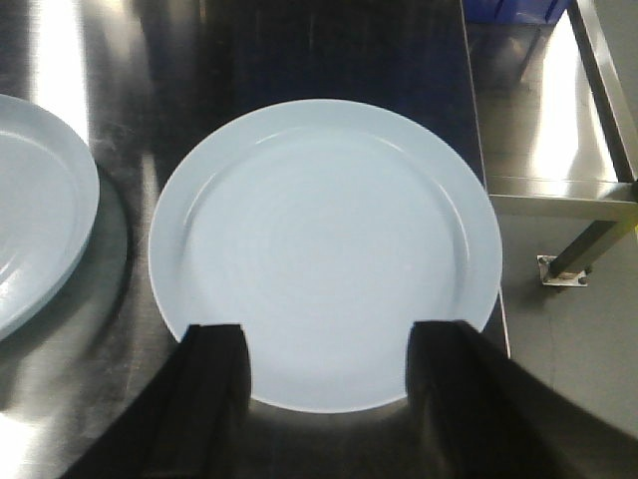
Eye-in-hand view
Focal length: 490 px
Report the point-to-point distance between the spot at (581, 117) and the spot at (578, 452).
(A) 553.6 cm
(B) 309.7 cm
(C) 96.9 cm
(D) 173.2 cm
C

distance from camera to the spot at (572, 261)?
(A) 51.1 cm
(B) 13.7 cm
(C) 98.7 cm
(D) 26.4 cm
C

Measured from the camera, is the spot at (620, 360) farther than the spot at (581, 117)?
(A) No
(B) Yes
B

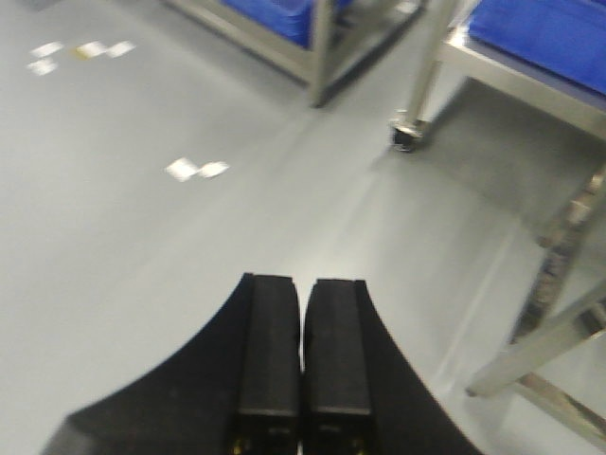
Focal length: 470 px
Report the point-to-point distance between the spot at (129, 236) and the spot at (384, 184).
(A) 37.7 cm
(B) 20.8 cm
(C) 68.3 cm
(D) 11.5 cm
C

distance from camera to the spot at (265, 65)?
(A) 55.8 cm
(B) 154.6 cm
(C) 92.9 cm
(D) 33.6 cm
B

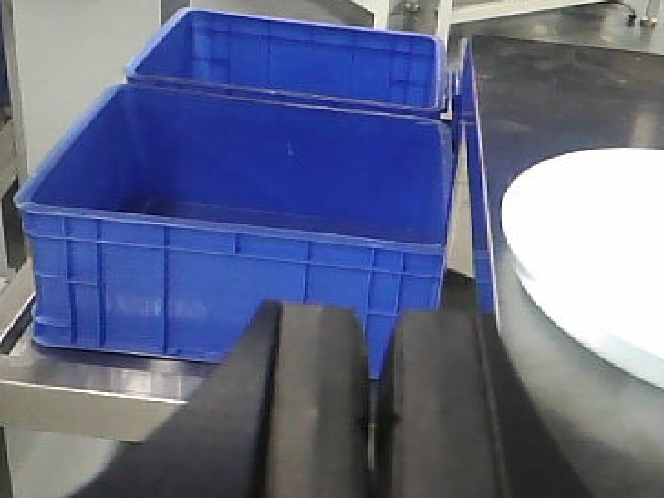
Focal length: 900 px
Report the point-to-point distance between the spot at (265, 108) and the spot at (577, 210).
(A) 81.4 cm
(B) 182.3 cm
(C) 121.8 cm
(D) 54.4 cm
A

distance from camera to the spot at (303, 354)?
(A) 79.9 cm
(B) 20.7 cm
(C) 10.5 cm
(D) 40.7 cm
C

